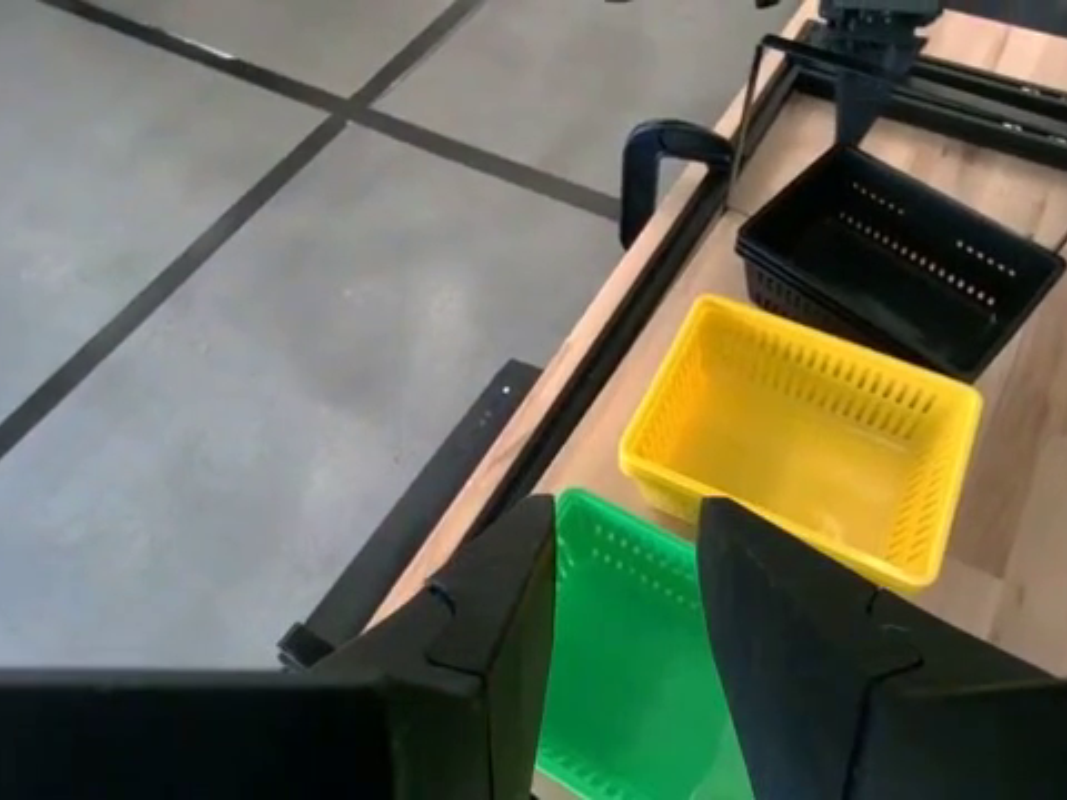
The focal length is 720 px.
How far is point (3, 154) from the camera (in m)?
2.013
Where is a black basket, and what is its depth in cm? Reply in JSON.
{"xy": [883, 265], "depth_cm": 48.5}
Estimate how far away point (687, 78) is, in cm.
202.5
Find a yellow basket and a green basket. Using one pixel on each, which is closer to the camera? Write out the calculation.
Yellow basket: pixel (788, 423), depth ≈ 42.7 cm
Green basket: pixel (636, 734), depth ≈ 35.1 cm
Comparison: 35.1 < 42.7
Closer: green basket
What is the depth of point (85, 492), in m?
1.446
